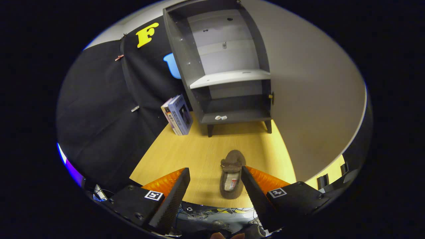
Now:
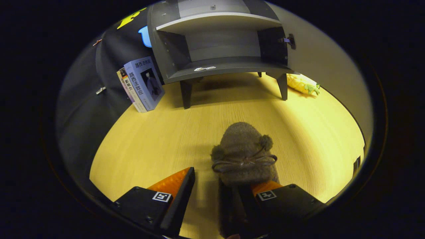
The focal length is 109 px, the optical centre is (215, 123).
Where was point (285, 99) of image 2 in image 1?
[270, 132]
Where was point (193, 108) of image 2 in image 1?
[213, 137]
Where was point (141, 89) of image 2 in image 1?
[180, 121]
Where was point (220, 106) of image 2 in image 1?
[229, 137]
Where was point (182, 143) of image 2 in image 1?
[208, 157]
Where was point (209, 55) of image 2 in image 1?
[224, 95]
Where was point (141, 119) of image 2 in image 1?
[179, 140]
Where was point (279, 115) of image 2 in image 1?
[261, 144]
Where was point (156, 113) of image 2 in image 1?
[189, 137]
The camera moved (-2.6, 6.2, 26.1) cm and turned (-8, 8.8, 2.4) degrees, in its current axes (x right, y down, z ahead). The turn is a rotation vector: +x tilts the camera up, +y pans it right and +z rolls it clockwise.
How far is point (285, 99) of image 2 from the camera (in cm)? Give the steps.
In image 1: (270, 132)
Lens distortion: too large to triangulate
Depth ≈ 29.3 cm
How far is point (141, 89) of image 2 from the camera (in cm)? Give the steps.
In image 1: (180, 121)
Lens distortion: too large to triangulate
Depth ≈ 32.1 cm
